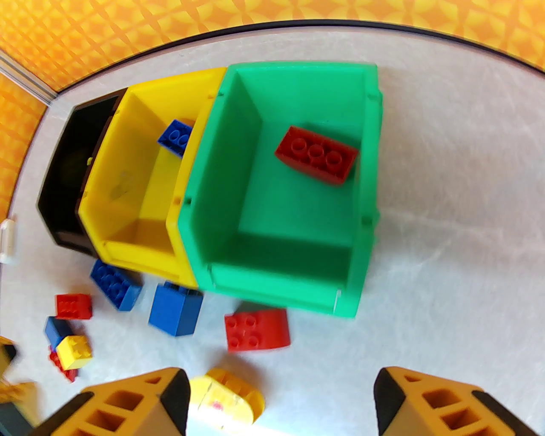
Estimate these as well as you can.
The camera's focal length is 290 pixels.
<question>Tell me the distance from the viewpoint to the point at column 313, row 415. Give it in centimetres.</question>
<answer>about 20.1 centimetres</answer>
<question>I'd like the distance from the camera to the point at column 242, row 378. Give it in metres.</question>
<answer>about 0.223 metres</answer>
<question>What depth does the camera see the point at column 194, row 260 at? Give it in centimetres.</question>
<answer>about 19.3 centimetres</answer>
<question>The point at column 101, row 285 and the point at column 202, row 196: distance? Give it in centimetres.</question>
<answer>about 17.8 centimetres</answer>
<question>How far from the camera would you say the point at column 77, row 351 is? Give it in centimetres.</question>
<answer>about 25.2 centimetres</answer>
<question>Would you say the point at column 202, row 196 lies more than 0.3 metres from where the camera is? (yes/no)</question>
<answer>no</answer>
